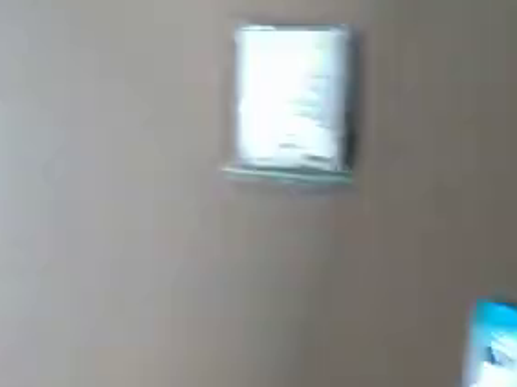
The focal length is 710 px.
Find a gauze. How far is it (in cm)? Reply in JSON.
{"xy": [294, 99], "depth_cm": 51.2}
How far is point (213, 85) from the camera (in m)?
0.537
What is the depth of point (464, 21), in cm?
51.8
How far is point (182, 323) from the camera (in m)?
0.579
